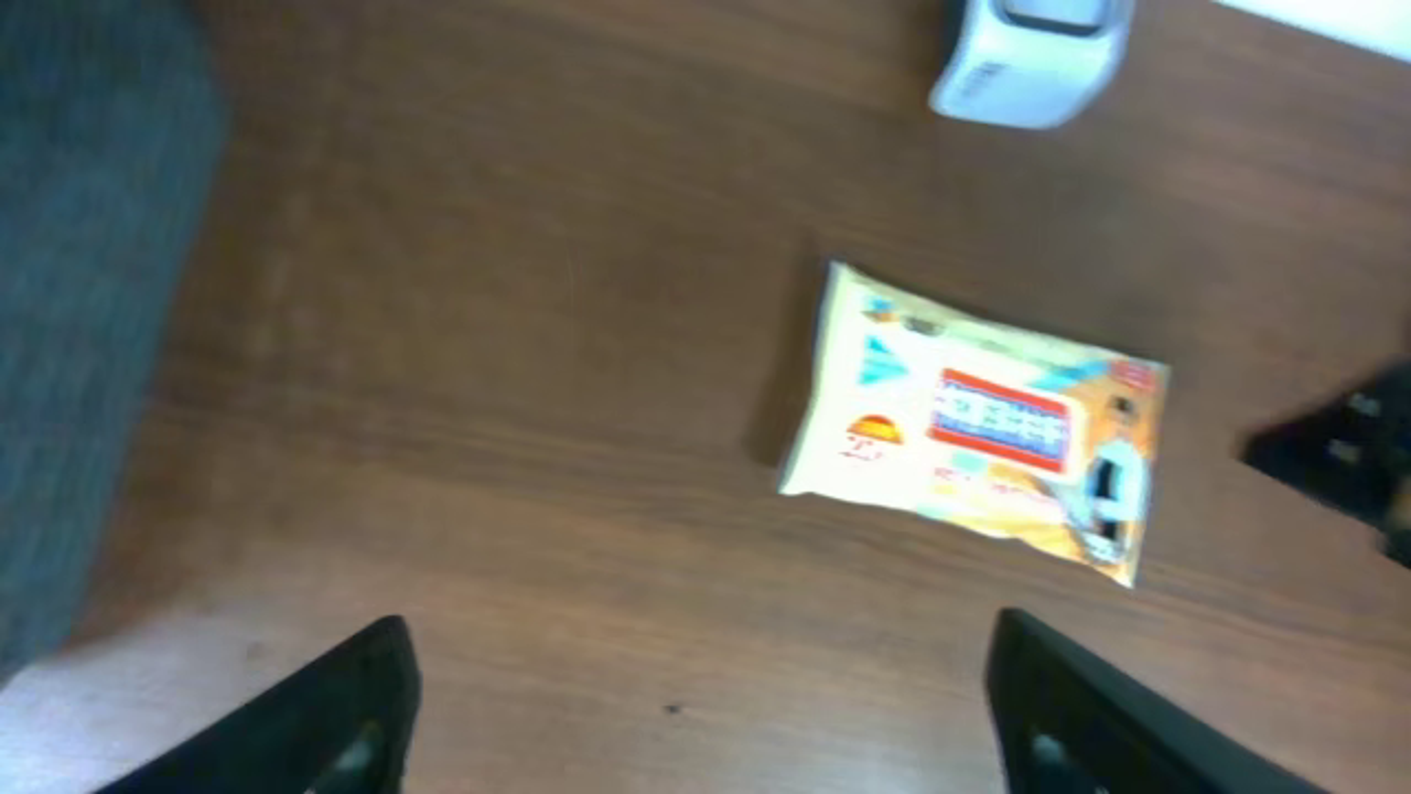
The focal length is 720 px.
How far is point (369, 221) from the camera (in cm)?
39.3
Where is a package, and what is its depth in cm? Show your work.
Position in the image: (982, 422)
Edges: (956, 523), (1008, 327)
Apparent span = √((1008 − 956)² + (523 − 327)²) = 203 px
Physical span ≈ 11.8 cm
Depth = focal length × physical span ÷ apparent span = 720 × 11.8 ÷ 203 = 41.9 cm
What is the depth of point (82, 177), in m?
0.272
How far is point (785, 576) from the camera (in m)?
0.405
